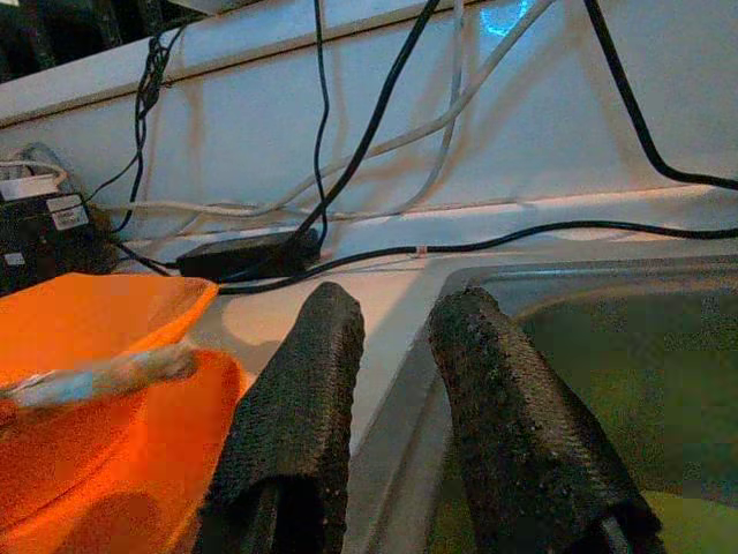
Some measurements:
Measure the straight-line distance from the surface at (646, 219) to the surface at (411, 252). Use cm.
18.1
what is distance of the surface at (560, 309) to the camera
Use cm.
28.6
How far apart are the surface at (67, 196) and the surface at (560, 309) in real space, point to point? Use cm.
49.6
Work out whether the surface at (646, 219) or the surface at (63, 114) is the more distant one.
surface at (63, 114)
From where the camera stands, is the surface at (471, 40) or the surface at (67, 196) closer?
surface at (471, 40)
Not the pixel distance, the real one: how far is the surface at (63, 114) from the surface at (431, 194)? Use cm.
42.8
